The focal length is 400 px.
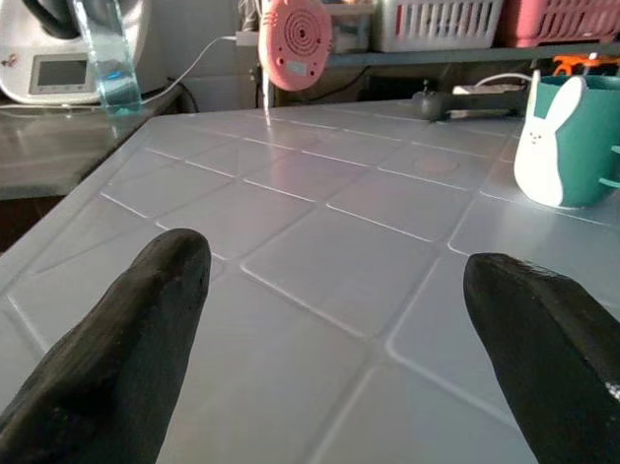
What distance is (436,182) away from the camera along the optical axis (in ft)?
1.235

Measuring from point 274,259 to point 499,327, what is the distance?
18.8cm

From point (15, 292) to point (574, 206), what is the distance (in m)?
0.396

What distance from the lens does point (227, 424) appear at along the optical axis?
155 millimetres

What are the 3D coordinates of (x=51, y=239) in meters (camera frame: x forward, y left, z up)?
(0.302, 0.196, -0.006)

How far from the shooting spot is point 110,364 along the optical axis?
0.057 m

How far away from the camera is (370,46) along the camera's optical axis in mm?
739

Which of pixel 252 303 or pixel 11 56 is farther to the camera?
pixel 11 56

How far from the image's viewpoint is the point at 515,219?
0.998 ft

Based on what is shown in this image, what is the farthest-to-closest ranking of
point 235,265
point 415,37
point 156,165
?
1. point 415,37
2. point 156,165
3. point 235,265

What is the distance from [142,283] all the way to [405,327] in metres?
0.156

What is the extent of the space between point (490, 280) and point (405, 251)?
17.8 cm

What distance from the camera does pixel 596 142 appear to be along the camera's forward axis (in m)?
0.276

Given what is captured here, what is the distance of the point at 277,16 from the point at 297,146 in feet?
0.822

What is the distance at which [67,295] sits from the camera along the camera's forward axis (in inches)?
9.28

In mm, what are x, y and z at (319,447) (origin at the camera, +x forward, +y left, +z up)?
(146, -4, -80)

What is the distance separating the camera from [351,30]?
28.10 inches

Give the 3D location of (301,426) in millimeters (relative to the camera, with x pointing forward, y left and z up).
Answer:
(154, 4, -75)

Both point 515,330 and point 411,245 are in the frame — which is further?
point 411,245

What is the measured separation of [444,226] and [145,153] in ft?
1.266

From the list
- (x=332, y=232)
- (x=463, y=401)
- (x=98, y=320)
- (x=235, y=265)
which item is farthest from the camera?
(x=332, y=232)

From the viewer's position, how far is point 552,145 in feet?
0.966

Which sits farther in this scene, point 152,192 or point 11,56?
point 11,56
